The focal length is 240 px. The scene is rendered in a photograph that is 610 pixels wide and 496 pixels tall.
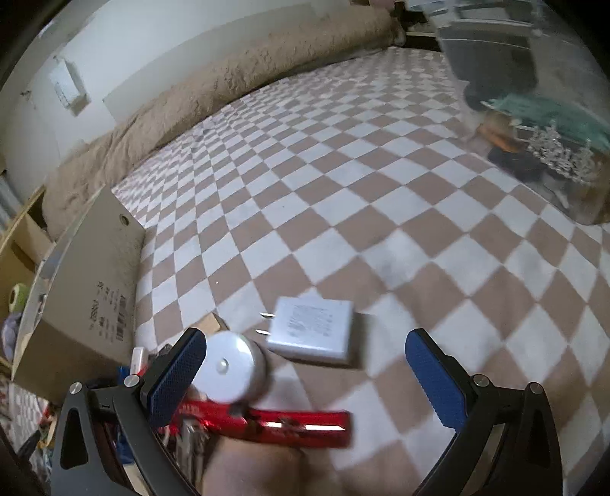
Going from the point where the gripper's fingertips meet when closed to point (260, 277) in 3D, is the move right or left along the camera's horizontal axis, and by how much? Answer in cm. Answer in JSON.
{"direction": "left", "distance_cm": 3.9}

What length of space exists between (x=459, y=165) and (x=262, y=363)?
0.26m

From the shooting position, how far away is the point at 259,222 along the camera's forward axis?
0.23 metres

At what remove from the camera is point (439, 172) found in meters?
0.20

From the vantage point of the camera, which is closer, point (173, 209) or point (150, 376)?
point (150, 376)

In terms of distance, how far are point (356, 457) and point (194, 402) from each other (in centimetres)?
10.7

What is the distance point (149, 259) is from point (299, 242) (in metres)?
0.23

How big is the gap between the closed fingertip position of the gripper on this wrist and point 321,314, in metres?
0.01

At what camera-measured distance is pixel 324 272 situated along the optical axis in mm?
171

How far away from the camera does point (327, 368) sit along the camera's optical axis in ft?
0.42

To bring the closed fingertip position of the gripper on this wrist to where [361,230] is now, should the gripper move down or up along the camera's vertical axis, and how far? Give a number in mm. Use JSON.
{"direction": "up", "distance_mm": 62}

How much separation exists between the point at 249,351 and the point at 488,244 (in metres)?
0.18

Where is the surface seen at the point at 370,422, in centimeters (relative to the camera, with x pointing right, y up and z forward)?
(3.3, -8.5, 10.1)

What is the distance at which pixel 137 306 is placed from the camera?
0.23m

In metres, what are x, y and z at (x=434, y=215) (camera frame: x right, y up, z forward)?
(0.103, 0.038, 0.168)

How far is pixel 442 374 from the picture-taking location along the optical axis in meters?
0.07

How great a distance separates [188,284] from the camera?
0.702 ft

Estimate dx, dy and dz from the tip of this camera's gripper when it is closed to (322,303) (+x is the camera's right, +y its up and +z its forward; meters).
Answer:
(0.008, 0.013, 0.005)

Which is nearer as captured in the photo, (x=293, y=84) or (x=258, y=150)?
(x=258, y=150)

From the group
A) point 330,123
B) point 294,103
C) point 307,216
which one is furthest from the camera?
point 294,103

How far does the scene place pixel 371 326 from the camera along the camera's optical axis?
0.14 m

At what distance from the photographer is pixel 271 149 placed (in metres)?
0.33

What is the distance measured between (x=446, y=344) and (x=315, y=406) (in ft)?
0.27

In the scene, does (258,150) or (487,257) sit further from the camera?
(258,150)

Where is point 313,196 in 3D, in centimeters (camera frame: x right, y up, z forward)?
(0.6, 6.5, 22.8)

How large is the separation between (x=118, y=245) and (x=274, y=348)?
11.10 inches

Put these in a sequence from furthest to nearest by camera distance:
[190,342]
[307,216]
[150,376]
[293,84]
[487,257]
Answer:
[293,84]
[307,216]
[487,257]
[190,342]
[150,376]
